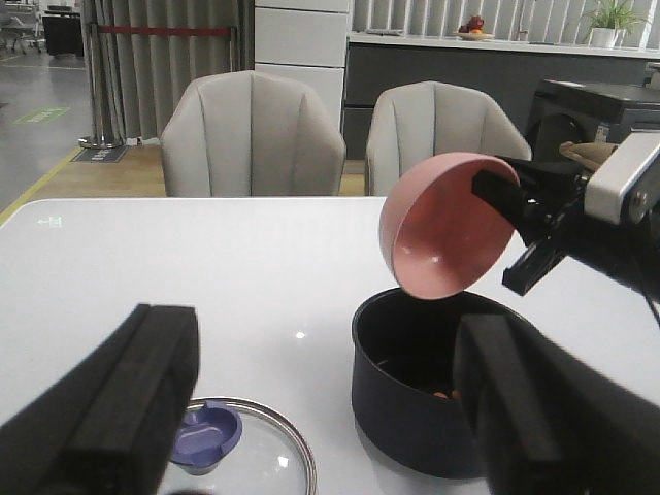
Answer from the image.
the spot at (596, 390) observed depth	7.7 cm
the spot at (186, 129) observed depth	131.1 cm
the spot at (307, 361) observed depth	53.6 cm
